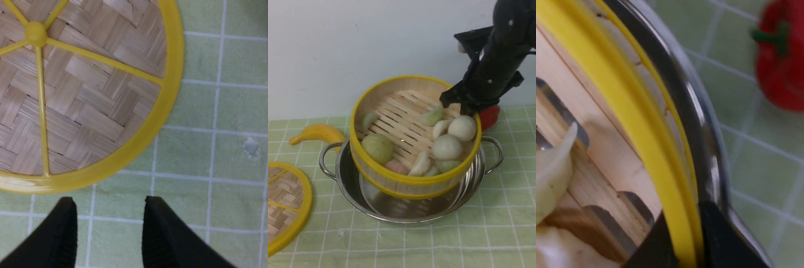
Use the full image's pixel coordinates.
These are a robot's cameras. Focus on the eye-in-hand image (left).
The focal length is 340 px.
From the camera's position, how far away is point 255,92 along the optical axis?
0.936ft

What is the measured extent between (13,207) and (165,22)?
0.18m

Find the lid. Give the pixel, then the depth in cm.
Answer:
[36, 92], 22.8 cm

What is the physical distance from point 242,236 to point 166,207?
0.20 metres

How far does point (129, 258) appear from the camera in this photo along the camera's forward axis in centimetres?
26.5

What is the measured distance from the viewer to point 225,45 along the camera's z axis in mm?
283

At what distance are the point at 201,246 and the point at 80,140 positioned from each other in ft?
0.54

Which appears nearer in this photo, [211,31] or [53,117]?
[53,117]

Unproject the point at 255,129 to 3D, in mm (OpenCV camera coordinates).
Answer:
(98, -3, 285)

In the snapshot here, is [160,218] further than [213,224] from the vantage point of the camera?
No

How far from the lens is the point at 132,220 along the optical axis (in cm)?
26.6

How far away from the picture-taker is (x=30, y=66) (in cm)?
22.6

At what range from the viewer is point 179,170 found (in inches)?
10.77

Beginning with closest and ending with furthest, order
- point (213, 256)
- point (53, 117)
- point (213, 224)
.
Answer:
point (213, 256), point (53, 117), point (213, 224)

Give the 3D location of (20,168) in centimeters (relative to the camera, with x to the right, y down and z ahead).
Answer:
(-8.1, 2.5, 23.5)

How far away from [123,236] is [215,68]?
15.4 centimetres

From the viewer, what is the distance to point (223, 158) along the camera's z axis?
28.0 cm

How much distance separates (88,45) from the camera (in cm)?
23.5
